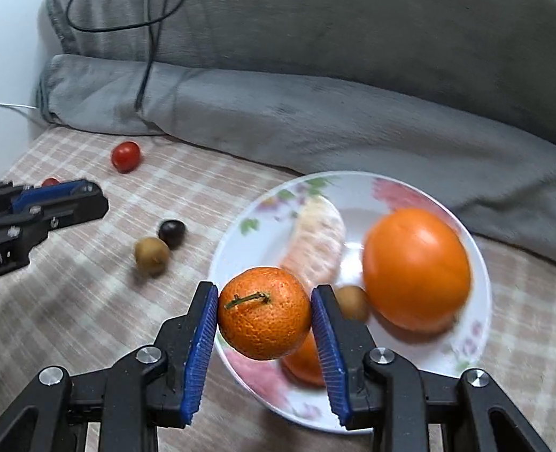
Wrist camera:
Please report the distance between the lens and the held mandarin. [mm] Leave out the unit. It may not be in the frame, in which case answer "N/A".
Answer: 111
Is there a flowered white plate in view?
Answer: Yes
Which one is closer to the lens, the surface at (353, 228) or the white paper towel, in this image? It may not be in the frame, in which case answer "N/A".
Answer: N/A
